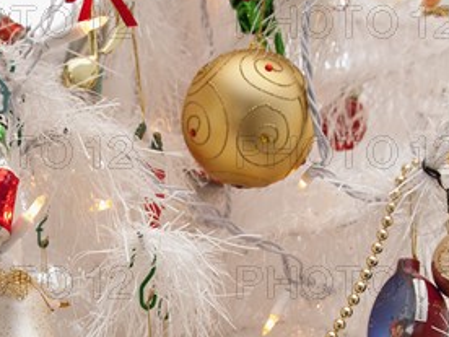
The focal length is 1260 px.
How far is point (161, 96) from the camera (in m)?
0.832
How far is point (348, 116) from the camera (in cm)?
84.3
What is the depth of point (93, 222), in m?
0.713
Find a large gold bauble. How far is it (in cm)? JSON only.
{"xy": [248, 119], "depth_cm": 69.1}
